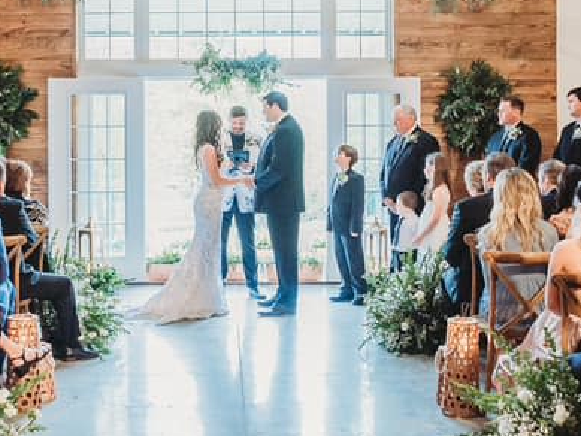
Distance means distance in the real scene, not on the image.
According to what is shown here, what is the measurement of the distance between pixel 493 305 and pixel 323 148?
7.22 meters

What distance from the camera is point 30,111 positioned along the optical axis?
1088cm

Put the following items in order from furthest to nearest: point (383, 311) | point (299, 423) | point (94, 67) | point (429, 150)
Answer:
point (94, 67), point (429, 150), point (383, 311), point (299, 423)

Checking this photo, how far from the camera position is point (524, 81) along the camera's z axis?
1124 centimetres

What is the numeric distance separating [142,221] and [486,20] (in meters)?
4.03

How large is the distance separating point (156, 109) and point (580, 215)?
807 centimetres

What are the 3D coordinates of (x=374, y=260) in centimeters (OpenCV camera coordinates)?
(81, 41, 1090)

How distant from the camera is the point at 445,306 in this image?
718 cm

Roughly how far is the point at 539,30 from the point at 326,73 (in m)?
2.19

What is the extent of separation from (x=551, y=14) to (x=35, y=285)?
6.59 m

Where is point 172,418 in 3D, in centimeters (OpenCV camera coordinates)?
(-61, 102, 569)

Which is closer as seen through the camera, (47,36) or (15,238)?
(15,238)

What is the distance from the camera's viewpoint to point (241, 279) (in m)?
11.1

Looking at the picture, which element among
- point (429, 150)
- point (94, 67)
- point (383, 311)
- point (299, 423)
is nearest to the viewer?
point (299, 423)

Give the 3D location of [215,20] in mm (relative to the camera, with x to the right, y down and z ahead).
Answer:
(-776, -2057, 11295)

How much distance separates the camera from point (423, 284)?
7341 millimetres

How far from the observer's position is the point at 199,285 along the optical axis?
8739 mm

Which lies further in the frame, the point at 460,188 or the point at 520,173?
the point at 460,188

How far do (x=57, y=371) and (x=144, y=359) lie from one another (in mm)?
606

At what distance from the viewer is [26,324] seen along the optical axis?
5917 mm

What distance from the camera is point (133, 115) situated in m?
11.0

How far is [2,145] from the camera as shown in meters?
10.7

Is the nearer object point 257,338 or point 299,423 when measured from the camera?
point 299,423
